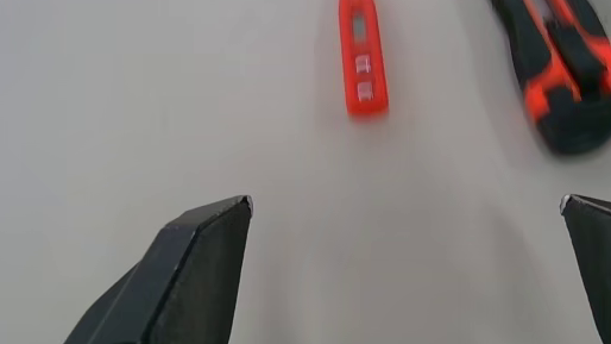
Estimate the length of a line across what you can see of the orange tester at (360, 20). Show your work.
Real span ~ 1.6 cm
Edges: (341, 23), (377, 19)
Apparent span = sqrt((377 - 341)**2 + (23 - 19)**2) = 36 px
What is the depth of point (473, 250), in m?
0.164
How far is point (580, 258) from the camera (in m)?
0.097
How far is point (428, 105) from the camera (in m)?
0.190
